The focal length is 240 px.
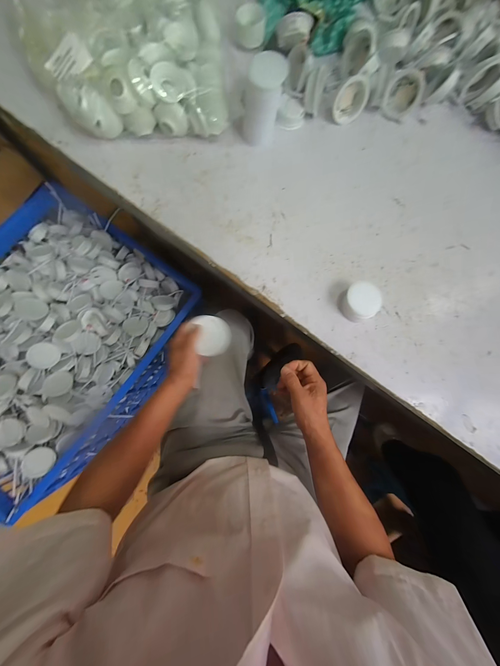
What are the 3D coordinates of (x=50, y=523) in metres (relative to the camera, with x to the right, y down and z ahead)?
(-0.221, 0.211, 0.264)

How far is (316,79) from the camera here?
446mm

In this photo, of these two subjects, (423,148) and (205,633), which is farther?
(423,148)

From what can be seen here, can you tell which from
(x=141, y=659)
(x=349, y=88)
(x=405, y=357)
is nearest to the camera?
(x=141, y=659)

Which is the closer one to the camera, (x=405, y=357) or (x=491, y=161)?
(x=405, y=357)

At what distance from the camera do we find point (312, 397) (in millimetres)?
369

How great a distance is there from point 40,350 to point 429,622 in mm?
933

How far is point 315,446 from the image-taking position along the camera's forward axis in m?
0.368

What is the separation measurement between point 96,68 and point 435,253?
27.69 inches

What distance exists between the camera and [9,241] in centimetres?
76.7

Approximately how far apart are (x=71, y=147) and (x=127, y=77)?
16.7cm

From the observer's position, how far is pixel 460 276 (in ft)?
1.557

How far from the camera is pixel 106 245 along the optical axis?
0.764 m

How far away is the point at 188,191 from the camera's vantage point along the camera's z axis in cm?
45.9

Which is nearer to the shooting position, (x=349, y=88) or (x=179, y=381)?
(x=179, y=381)

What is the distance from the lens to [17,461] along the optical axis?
65.2 cm

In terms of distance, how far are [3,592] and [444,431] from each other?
1.957 ft

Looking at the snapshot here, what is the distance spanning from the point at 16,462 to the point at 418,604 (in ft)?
2.989

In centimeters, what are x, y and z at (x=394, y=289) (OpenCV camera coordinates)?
(27.8, -8.4, 45.9)

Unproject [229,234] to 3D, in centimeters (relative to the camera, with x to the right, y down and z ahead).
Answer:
(-3.9, -18.5, 44.9)

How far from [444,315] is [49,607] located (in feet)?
2.099

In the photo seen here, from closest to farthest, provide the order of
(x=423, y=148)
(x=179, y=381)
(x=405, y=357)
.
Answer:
(x=179, y=381), (x=405, y=357), (x=423, y=148)

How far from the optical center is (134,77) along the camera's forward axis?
1.271 ft
